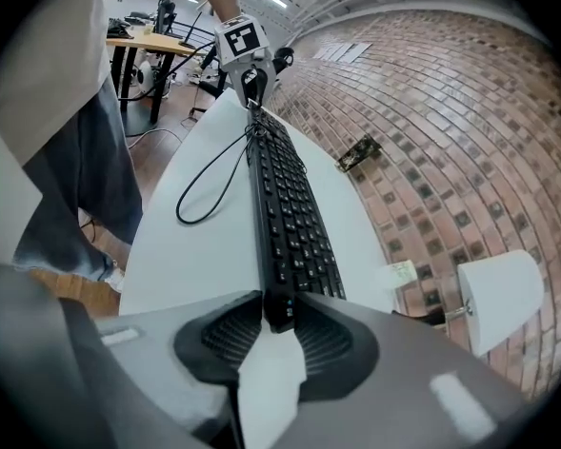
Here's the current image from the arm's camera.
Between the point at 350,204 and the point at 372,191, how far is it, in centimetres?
Somewhere around 18cm.
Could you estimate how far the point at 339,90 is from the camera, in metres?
Its depth is about 0.78m.
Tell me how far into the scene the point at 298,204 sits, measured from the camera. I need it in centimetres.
Roughly 18cm.
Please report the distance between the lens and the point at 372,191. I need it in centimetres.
Roughly 53cm from the viewpoint.
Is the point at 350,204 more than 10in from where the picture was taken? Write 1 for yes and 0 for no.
1
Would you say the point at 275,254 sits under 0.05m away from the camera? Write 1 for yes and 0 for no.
0
